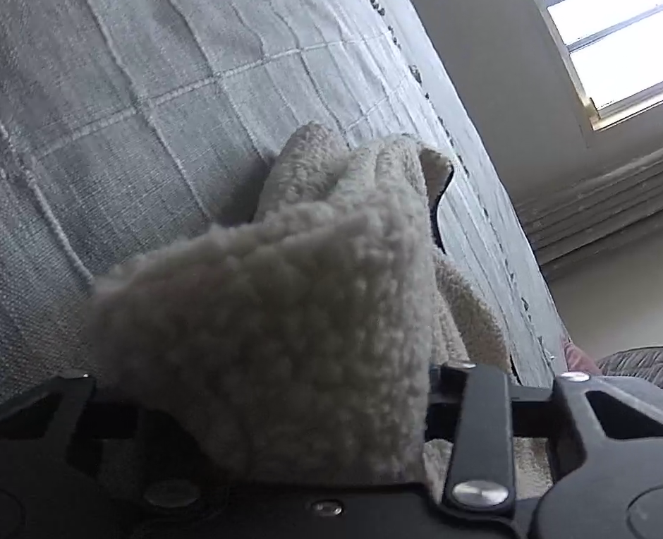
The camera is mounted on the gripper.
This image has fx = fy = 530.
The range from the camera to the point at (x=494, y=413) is 0.3 ft.
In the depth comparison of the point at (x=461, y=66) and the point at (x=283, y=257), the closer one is the point at (x=283, y=257).
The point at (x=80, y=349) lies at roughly 0.4 ft from the camera.
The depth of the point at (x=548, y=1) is 7.2 ft.
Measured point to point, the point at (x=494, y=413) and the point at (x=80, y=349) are 0.4 ft apart.
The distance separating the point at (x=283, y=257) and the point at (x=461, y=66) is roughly 8.4 ft.
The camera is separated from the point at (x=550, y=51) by 7.3 ft.
